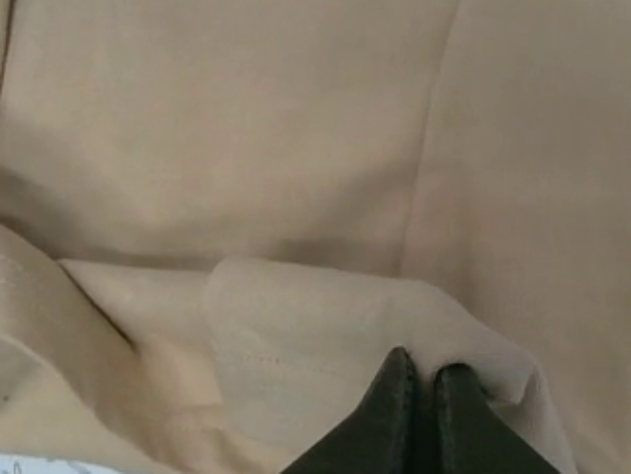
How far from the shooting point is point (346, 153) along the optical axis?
222 millimetres

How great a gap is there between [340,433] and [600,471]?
13.9 cm

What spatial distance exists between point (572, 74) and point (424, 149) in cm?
4.4

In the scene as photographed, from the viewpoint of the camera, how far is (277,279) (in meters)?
0.183

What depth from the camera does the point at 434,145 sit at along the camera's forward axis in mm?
210

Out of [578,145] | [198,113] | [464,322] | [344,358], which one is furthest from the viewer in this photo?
[198,113]

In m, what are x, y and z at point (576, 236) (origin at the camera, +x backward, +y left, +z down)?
(-0.196, -0.068, 0.000)

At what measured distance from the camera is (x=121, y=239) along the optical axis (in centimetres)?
25.7

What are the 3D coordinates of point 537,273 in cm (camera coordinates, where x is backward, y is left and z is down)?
(-20.1, -5.9, 1.0)

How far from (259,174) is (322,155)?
0.83 inches

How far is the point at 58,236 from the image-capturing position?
0.266m

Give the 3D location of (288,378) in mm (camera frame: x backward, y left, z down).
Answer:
(-187, 6, 34)

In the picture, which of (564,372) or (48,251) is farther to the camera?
(48,251)

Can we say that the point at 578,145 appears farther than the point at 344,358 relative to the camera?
Yes

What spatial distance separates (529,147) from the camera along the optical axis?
198 millimetres

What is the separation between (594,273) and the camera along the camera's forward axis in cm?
19.6

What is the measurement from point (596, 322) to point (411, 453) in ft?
0.408

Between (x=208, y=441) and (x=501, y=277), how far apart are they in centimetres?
9.7

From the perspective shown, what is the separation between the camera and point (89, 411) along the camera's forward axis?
225 mm

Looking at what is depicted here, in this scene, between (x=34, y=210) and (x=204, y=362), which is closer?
(x=204, y=362)

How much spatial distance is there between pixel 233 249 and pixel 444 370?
127 mm

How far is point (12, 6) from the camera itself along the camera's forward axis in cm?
25.5

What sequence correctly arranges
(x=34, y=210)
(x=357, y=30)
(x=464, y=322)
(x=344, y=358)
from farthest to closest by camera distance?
(x=34, y=210), (x=357, y=30), (x=344, y=358), (x=464, y=322)
